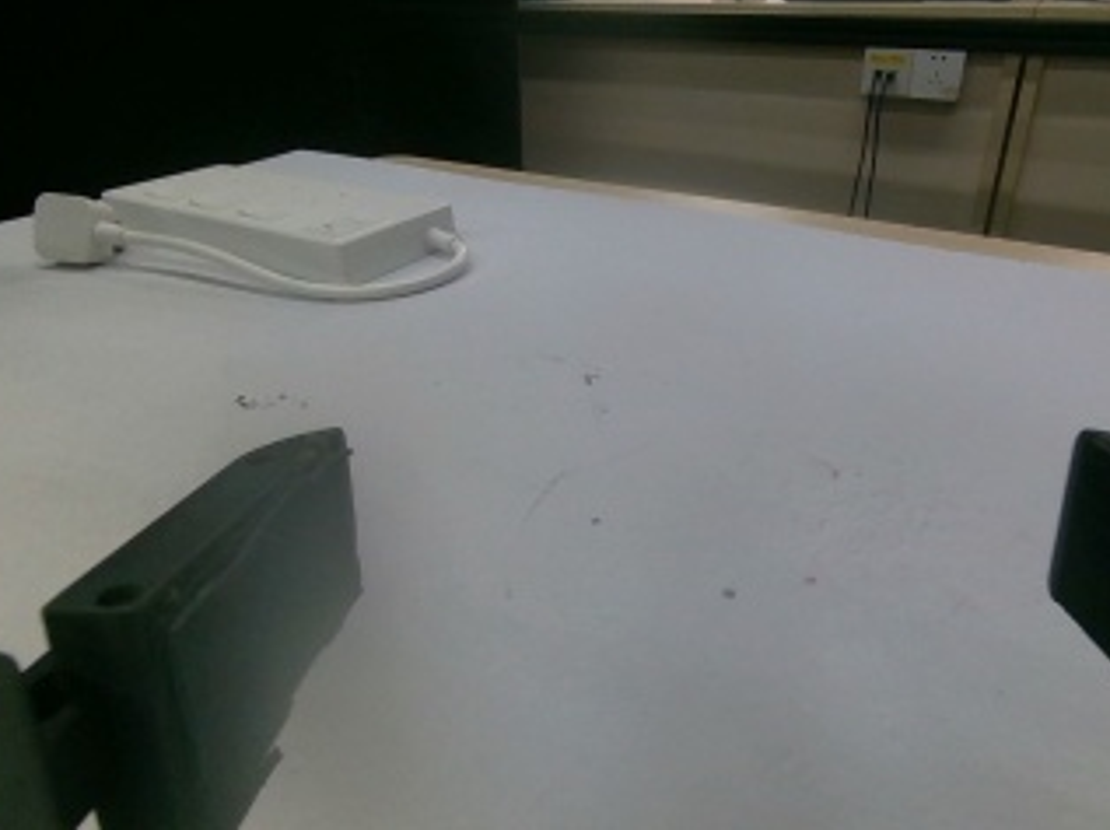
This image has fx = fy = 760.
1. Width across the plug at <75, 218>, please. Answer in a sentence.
It measures about 4.4 cm.
